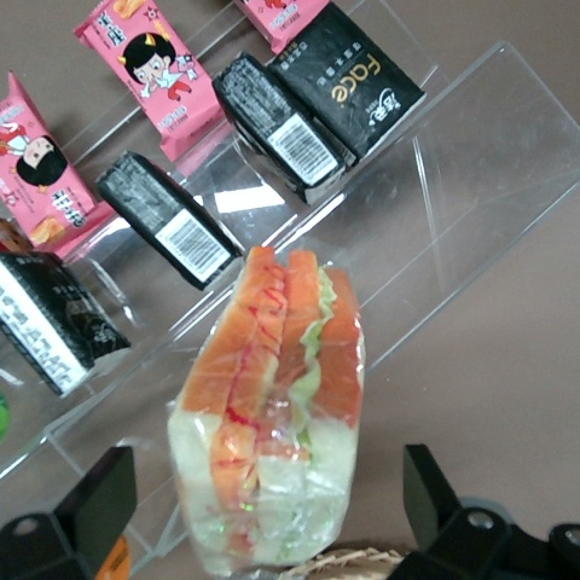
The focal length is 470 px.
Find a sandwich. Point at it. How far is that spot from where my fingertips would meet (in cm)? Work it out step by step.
Where the fingertips would meet: at (273, 450), depth ≈ 15.5 cm
Sandwich: at (270, 427), depth ≈ 11.6 cm
Ahead = object depth - fingertip depth = 11.6 - 15.5 = -3.9 cm
Right of the fingertips ≈ 0.2 cm
Down from the fingertips ≈ -1.9 cm
Distance = √(ahead² + right² + down²) = √((-3.9)² + 0.2² + (-1.9)²) = 4.3 cm
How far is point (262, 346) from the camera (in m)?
0.140
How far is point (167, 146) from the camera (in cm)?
30.8
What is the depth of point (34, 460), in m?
0.345
